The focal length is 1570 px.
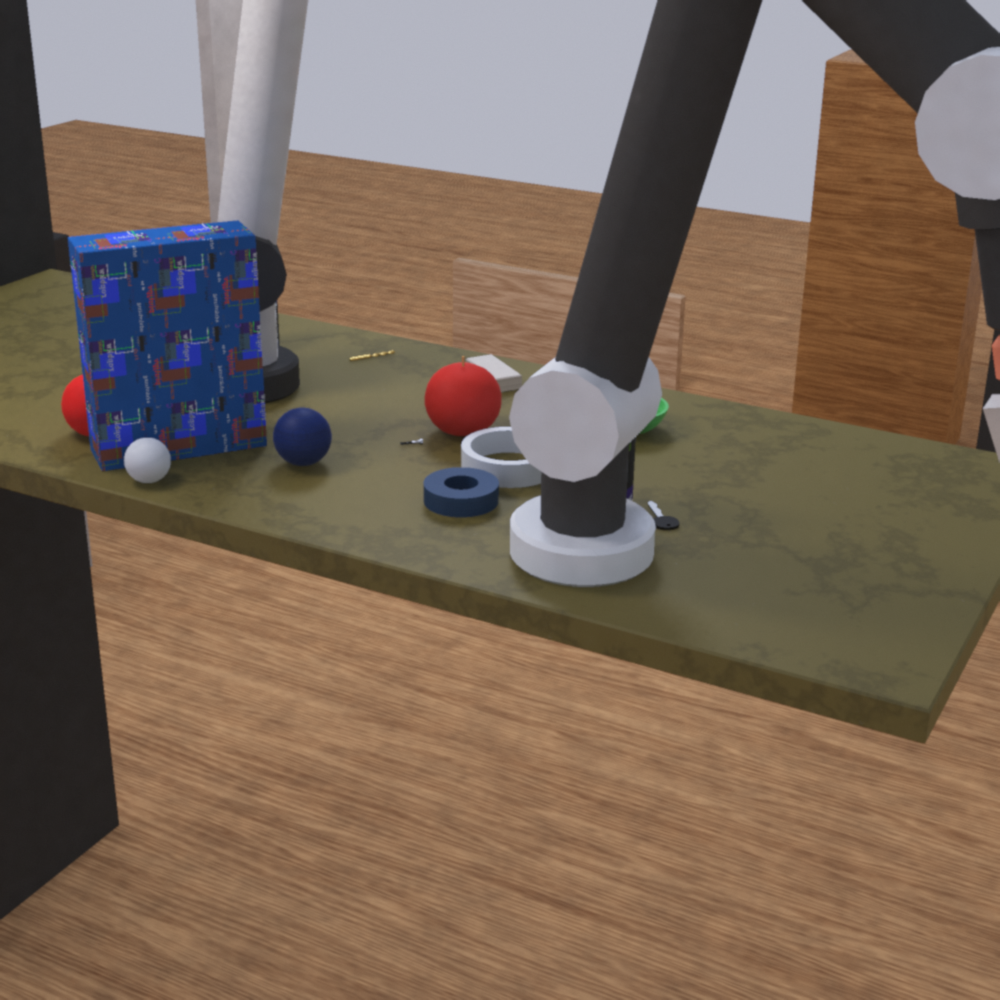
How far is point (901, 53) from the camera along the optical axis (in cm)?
105.2

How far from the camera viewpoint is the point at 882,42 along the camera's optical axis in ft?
3.463

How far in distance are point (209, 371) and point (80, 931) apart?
44.23 inches

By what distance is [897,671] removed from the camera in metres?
1.189

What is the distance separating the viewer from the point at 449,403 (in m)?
1.555

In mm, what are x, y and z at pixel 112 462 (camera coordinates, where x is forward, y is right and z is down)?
(1507, -373, -36)

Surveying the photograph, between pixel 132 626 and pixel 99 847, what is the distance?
701 millimetres

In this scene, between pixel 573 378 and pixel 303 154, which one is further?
pixel 303 154

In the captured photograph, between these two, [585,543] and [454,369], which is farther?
[454,369]

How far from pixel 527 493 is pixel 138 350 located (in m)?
0.390

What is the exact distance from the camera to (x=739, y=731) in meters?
2.771

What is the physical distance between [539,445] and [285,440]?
0.323 meters

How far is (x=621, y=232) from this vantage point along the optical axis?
1.188m

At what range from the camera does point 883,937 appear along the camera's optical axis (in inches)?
90.02

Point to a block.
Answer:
(499, 371)

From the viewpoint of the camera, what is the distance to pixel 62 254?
4.656m

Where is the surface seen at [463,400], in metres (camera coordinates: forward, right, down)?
(1.552, -0.036, -0.099)

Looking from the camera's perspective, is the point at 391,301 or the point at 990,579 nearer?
the point at 990,579

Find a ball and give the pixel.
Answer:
[302, 436]
